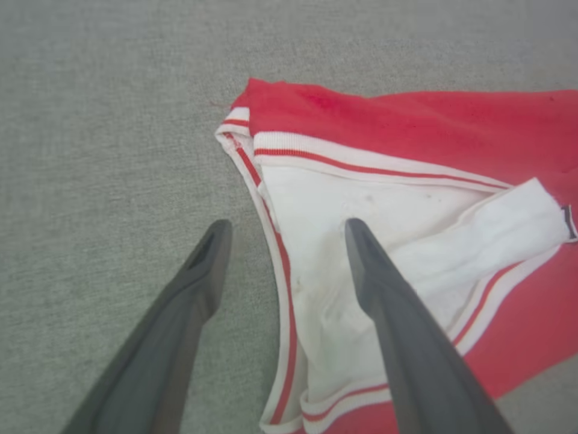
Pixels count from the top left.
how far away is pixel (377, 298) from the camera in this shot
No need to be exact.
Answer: 3 inches.
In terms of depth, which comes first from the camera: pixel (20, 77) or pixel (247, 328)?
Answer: Pixel (247, 328).
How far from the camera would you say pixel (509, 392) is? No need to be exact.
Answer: 6 inches.
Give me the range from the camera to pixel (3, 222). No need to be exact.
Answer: 5 inches.
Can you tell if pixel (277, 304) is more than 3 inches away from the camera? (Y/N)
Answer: Y.
